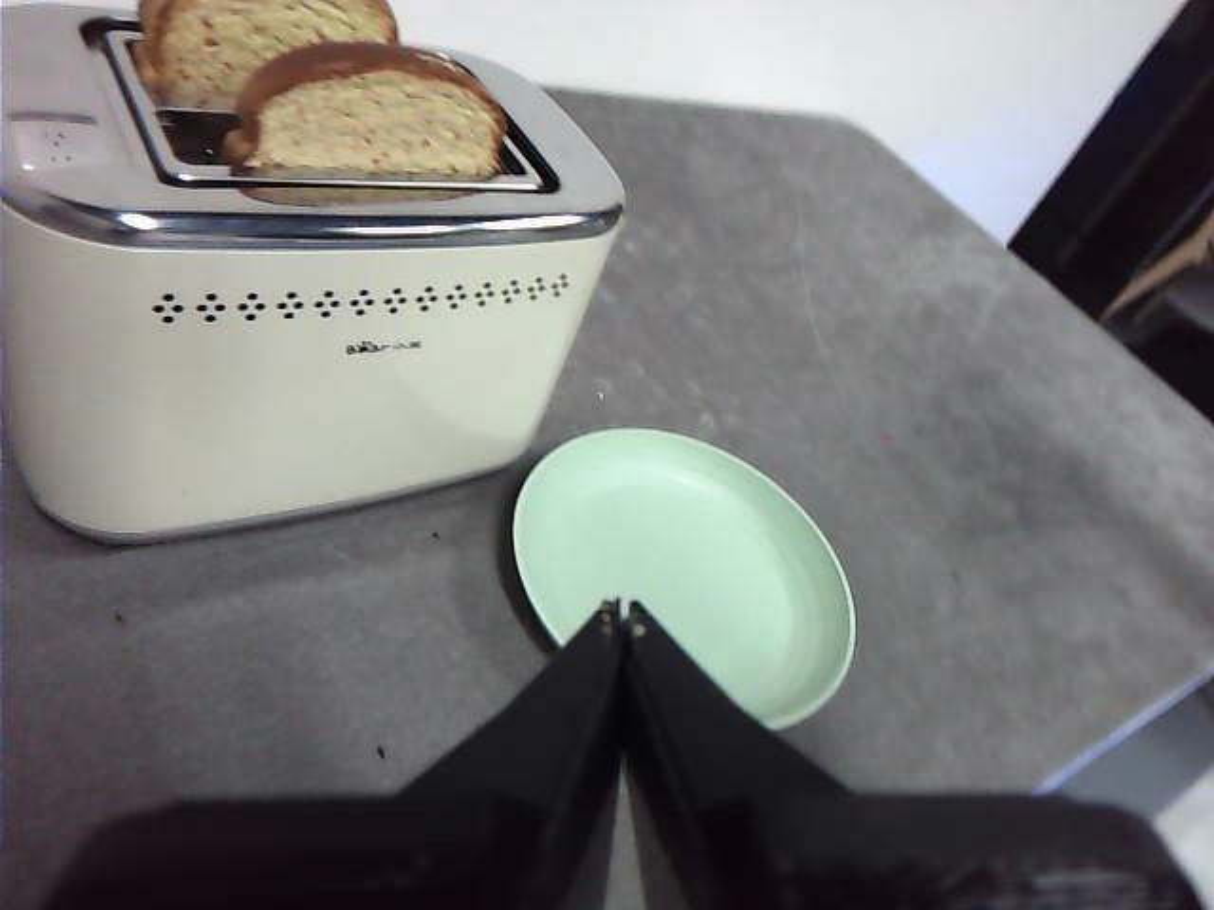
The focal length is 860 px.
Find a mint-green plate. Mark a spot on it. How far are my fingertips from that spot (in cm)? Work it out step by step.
Where the fingertips would meet: pixel (620, 630), depth ≈ 13.3 cm
Mint-green plate: pixel (687, 569), depth ≈ 49.2 cm
Forward = object depth - fingertip depth = 49.2 - 13.3 = 35.9 cm
Right of the fingertips ≈ 3.8 cm
Down from the fingertips ≈ 3.8 cm
Total distance = sqrt(forward^2 + right^2 + down^2) = sqrt(35.9^2 + 3.8^2 + 3.8^2) = 36.3 cm
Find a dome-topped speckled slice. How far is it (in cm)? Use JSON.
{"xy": [370, 120], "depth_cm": 31.8}
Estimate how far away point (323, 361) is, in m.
0.352
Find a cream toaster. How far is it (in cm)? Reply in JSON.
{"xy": [287, 359], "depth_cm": 34.3}
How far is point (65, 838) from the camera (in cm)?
30.9
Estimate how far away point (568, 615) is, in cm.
43.9
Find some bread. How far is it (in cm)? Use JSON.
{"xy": [257, 36], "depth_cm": 33.9}
